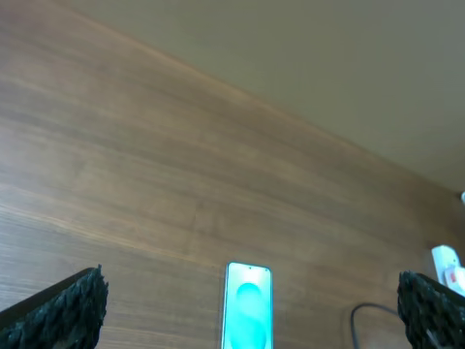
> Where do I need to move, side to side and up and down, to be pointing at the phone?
left 1.3 centimetres, then down 25.9 centimetres
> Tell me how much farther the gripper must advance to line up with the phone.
roughly 24.0 centimetres
